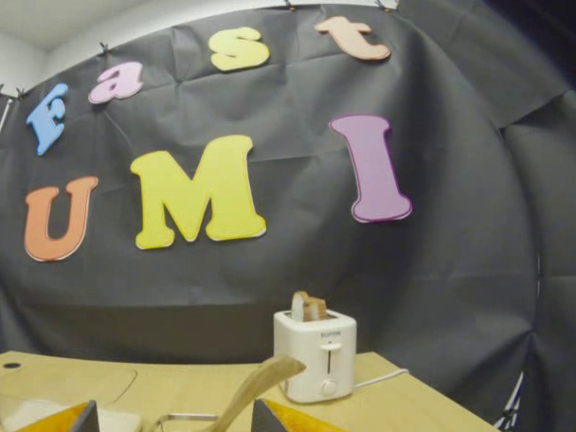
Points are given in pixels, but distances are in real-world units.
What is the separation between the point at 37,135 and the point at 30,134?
52 millimetres

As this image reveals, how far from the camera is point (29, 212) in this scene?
809mm

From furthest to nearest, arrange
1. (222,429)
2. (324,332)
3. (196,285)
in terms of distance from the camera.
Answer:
(196,285) → (324,332) → (222,429)

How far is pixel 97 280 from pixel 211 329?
364 millimetres

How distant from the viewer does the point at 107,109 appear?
0.93 metres

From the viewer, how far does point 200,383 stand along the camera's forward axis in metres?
0.55

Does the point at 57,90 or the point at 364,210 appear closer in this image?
the point at 364,210

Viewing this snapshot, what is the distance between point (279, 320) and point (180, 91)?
2.691 feet

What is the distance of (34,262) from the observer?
738mm

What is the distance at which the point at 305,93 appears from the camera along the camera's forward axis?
838mm

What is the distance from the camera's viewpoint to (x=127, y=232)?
2.512 ft

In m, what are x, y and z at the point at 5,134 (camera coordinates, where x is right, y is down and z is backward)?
(-1.174, -0.546, -0.949)

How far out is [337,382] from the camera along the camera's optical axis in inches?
18.28

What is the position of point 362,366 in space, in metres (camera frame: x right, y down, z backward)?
(0.201, 0.364, -0.636)

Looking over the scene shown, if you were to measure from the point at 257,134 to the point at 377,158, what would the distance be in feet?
1.03

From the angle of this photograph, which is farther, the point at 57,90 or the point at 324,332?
the point at 57,90

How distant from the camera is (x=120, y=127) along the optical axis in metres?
0.89

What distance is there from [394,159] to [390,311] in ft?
1.35

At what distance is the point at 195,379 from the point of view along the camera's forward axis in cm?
56.9

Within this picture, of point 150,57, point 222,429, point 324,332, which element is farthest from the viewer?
point 150,57

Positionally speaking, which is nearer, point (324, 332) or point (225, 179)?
point (324, 332)

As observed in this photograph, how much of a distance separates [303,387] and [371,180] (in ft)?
1.75

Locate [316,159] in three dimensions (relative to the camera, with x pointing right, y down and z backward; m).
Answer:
(0.079, -0.159, -0.772)
